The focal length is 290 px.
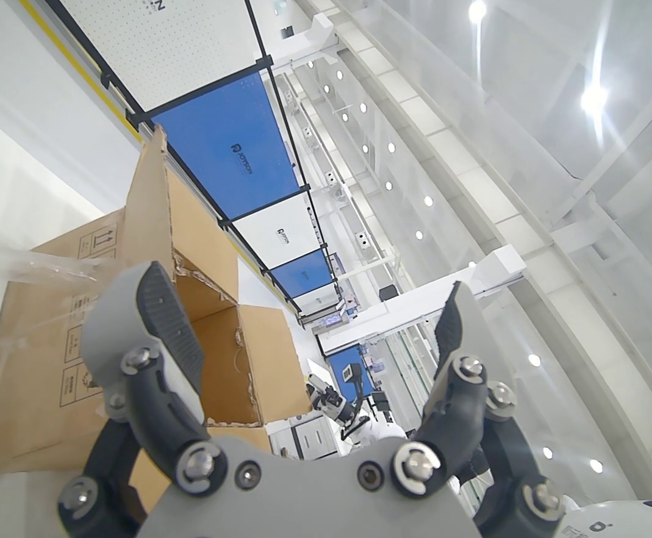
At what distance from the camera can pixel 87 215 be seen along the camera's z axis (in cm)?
47.2

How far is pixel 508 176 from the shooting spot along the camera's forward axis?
504.4 centimetres

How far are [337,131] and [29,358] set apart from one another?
8.116 metres

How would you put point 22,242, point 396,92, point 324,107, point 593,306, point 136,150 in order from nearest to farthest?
point 22,242, point 136,150, point 593,306, point 396,92, point 324,107

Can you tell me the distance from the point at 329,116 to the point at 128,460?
8.479 m

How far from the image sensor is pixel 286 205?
3.520 meters

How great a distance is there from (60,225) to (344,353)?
21.327ft

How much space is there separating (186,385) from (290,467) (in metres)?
0.044

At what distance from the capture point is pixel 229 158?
8.910 feet

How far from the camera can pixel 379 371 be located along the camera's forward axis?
6522mm

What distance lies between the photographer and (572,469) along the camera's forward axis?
15.368 ft

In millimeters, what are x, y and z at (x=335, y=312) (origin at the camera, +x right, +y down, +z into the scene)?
(224, 957, 6517)

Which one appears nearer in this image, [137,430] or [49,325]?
[137,430]

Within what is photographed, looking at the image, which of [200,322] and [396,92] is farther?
[396,92]

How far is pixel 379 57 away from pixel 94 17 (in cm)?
608.4

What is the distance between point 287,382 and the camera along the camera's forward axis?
583 mm

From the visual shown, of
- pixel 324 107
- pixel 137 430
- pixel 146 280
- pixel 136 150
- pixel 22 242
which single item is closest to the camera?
pixel 137 430

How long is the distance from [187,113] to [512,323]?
233.56 inches

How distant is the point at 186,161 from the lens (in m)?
2.579

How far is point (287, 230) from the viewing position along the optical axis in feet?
12.850

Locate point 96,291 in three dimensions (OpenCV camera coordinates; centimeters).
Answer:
(-22.8, 2.2, 26.9)

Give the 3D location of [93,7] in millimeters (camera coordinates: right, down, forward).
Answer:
(-1376, -1553, 1512)

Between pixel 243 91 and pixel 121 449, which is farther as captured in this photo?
pixel 243 91
